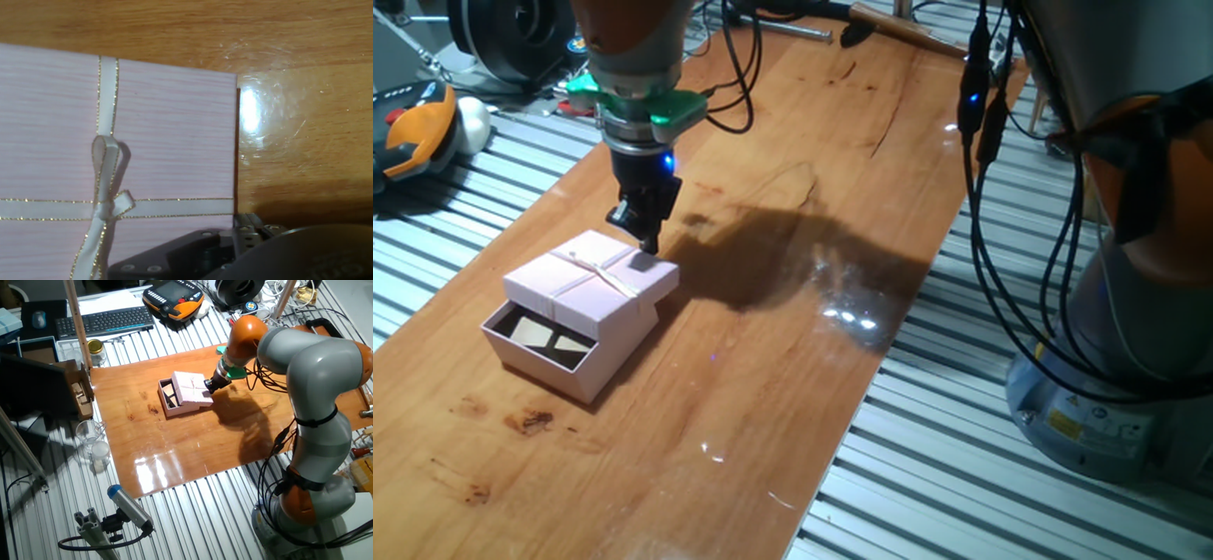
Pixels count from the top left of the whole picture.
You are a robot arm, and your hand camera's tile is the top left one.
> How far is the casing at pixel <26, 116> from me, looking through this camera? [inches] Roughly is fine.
6 inches
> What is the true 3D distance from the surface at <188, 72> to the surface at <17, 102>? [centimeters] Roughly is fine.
8 centimeters
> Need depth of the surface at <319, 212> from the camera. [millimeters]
222 millimeters
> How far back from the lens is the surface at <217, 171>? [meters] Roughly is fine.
0.17 meters
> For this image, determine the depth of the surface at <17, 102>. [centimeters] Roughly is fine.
15 centimeters
